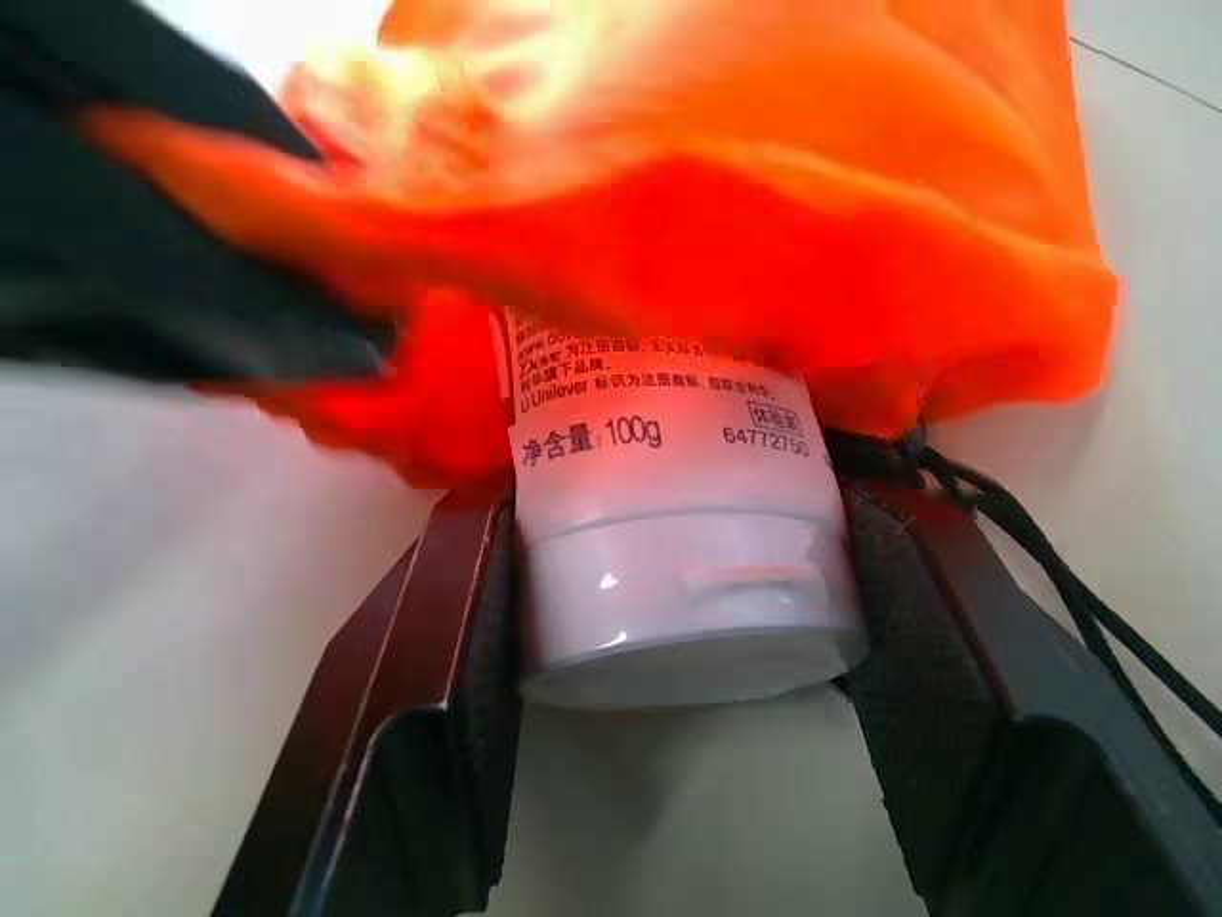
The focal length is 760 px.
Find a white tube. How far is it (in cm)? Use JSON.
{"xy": [669, 554], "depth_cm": 7.1}
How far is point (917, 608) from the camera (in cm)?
6.9
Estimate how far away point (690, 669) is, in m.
0.076
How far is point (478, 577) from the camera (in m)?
0.069
